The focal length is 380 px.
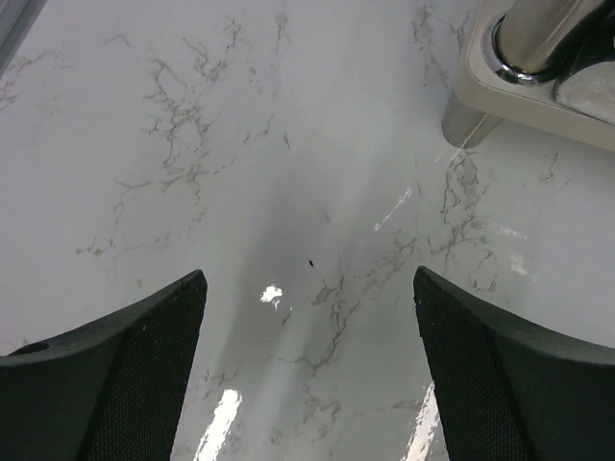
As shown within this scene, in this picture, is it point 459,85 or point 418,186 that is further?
point 418,186

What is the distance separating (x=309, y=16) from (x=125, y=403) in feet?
0.685

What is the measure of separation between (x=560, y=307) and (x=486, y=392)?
4.80 inches

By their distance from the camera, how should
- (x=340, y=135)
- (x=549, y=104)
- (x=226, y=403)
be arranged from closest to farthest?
(x=549, y=104)
(x=226, y=403)
(x=340, y=135)

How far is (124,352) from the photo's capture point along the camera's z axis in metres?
0.086

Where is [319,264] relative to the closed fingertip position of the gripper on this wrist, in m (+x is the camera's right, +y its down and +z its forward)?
(0.005, -0.002, 0.039)

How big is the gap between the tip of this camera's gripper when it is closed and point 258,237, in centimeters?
5.2

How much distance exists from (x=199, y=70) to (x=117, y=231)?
9.9cm

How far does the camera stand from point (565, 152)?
19.4 centimetres

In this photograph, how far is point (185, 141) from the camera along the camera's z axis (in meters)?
0.201

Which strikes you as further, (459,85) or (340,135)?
(340,135)

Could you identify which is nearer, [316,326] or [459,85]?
[459,85]

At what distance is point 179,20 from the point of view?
0.703 feet

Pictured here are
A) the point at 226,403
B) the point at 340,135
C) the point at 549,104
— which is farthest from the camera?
the point at 340,135

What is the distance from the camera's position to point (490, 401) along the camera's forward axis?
0.086 metres

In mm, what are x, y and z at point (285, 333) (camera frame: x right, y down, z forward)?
(-13, 50, 183)

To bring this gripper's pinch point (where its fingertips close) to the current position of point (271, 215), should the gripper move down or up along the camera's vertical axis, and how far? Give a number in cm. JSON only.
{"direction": "up", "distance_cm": 2.7}

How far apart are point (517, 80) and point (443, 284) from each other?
0.077 m

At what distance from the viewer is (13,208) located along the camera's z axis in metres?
0.198

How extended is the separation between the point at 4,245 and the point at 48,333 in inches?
2.10

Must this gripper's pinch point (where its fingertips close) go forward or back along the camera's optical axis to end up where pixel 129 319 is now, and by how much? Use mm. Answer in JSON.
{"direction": "back", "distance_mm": 53}

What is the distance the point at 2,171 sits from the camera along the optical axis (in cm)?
20.2

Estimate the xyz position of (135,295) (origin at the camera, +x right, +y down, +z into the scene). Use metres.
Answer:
(-0.090, 0.032, 0.188)

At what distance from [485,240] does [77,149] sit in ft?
0.724

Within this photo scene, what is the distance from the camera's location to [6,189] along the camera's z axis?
0.656 ft

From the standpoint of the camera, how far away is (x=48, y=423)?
6.2cm

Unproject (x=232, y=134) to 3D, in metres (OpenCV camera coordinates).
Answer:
(-0.043, -0.052, 0.201)
